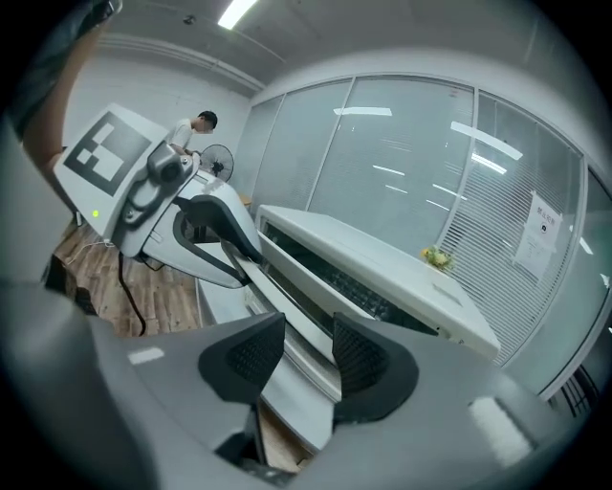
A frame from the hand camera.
[INFO] the surface at column 229, row 146 ↔ the surface at column 414, row 184 distance: 3106 mm
[INFO] camera depth of the surface at column 274, row 176: 1694 mm
[INFO] depth to the surface at column 386, row 133: 870 mm
[INFO] the surface at column 309, row 147 camera range: 1333 mm
[INFO] depth reading for the surface at column 414, row 184: 803 mm
[INFO] lens-to-surface at column 425, row 236 distance: 788 mm
